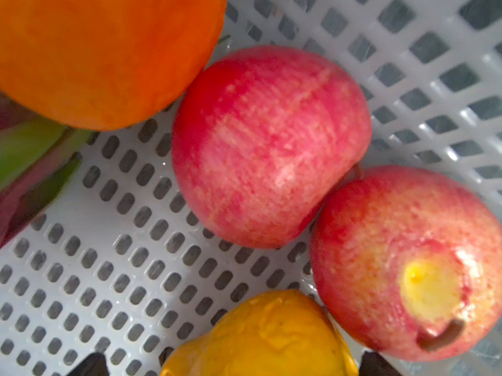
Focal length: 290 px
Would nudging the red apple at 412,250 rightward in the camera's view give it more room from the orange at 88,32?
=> yes
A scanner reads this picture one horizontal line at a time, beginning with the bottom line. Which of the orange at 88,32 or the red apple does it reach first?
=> the red apple
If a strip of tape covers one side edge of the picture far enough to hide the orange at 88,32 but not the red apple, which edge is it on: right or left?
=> left
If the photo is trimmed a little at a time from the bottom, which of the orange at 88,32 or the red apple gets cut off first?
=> the red apple
